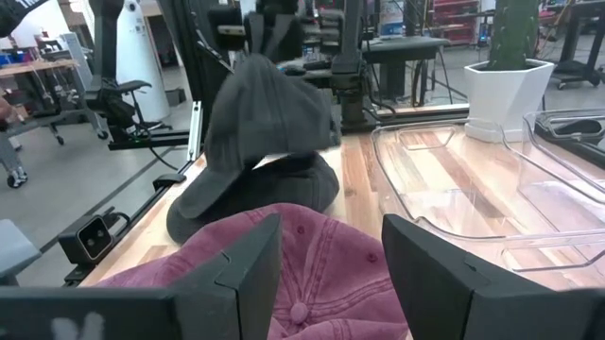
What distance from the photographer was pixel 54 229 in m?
2.08

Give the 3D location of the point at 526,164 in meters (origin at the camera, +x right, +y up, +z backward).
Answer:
(0.369, 0.011, -0.506)

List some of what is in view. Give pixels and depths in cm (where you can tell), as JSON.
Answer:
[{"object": "brim", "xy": [207, 194], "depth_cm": 39.2}, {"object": "maroon cap", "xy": [287, 255]}]

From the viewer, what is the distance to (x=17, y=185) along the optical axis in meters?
2.83

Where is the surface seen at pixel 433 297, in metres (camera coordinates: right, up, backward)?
(0.031, -0.030, -0.072)

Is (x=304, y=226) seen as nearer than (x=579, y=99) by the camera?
Yes

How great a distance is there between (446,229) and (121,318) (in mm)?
402

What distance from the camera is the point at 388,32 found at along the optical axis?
4.851 ft

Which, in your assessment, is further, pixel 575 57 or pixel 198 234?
pixel 575 57

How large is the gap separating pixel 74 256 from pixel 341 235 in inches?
13.26

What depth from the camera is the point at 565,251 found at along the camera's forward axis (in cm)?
32.8

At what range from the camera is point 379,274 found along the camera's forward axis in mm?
250

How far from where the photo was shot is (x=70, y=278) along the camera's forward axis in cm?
36.9

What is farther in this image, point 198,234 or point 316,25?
point 316,25

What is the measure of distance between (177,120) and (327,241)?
171.77 inches

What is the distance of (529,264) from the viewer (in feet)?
1.03

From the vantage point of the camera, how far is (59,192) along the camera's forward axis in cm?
261.2

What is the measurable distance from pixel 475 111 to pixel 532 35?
0.512 ft
